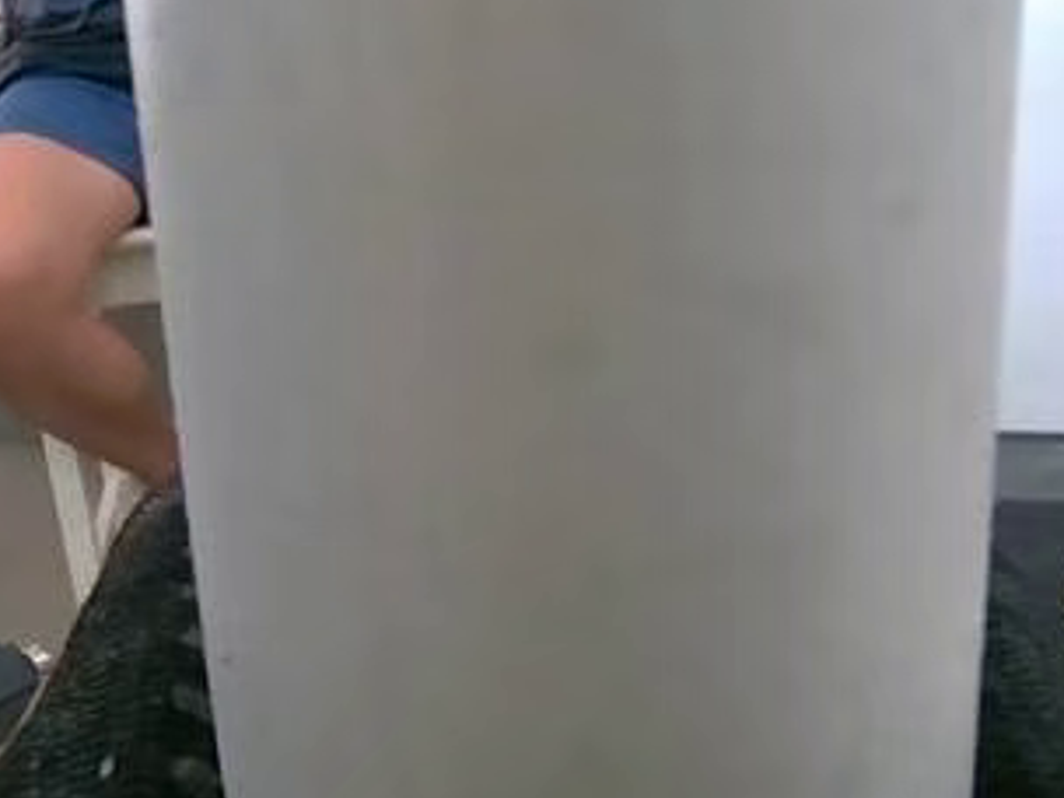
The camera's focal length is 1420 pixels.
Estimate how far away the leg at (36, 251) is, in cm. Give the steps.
Actual span ≈ 22.2 cm
Edge pixels: (18, 134), (65, 438)
Span in the image = √((65 − 18)² + (438 − 134)²) = 308 px
Depth = focal length × actual span ÷ span in the image = 1420 × 22.2 ÷ 308 = 102.4 cm
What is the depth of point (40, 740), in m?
0.064
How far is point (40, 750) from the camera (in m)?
0.063
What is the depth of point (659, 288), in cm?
5.2
